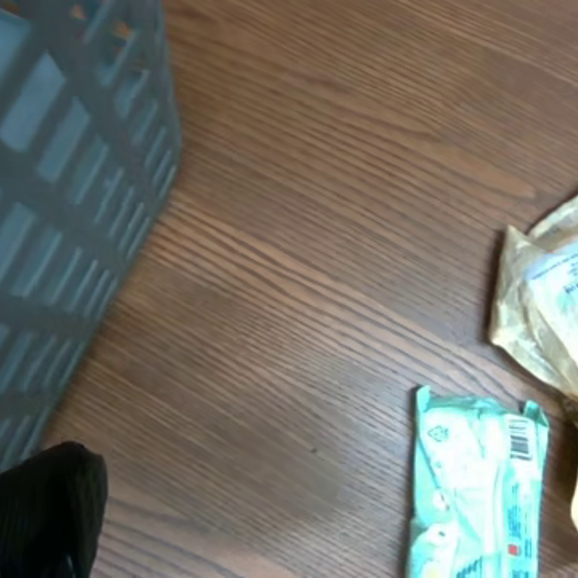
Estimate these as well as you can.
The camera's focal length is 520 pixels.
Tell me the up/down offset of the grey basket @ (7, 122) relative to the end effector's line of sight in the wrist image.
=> 5 cm up
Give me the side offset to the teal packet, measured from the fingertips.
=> 8 cm right
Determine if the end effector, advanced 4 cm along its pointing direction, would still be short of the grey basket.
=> yes
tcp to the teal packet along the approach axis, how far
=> about 16 cm
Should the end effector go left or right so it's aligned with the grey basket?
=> left
